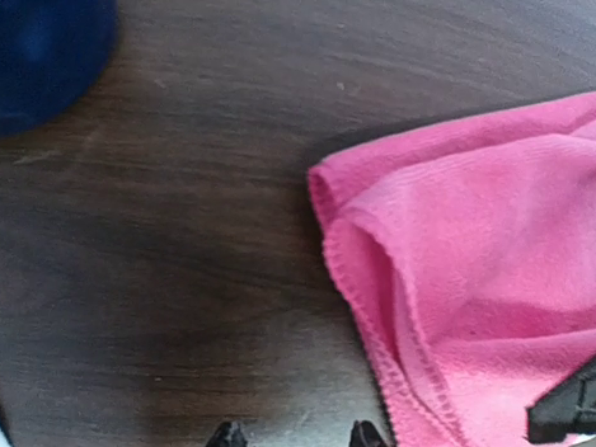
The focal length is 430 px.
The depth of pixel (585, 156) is 13.6 centimeters.
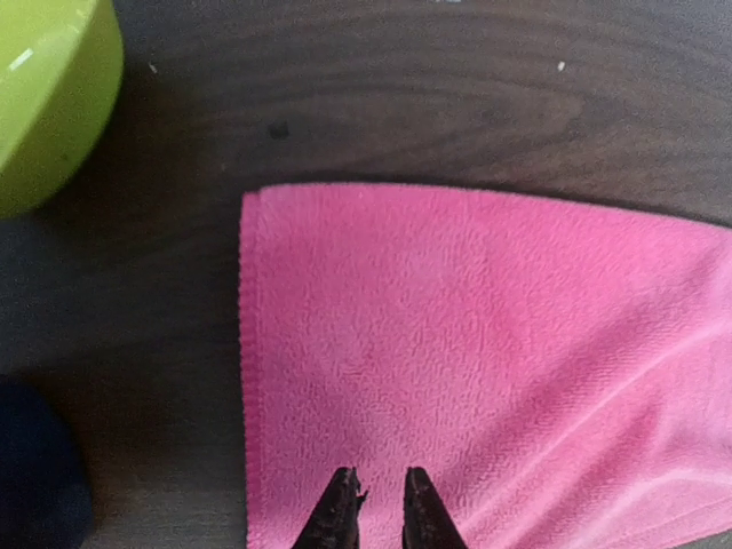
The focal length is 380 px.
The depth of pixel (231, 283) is 11.8 centimeters.
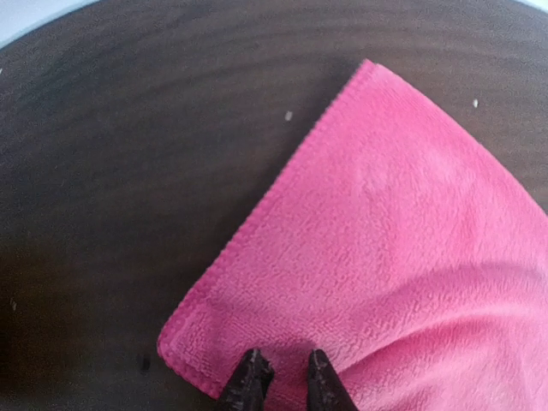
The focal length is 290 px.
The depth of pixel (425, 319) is 10.6 centimeters.
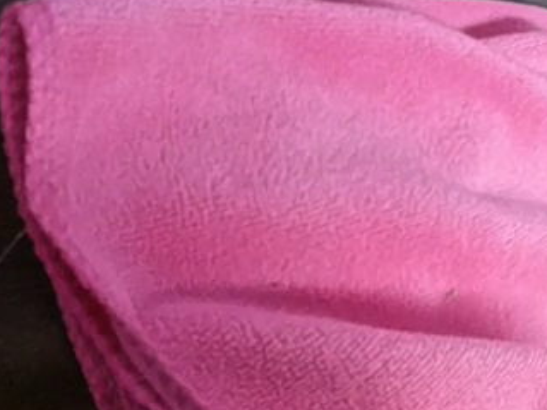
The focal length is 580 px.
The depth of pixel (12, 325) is 10.5 centimeters.
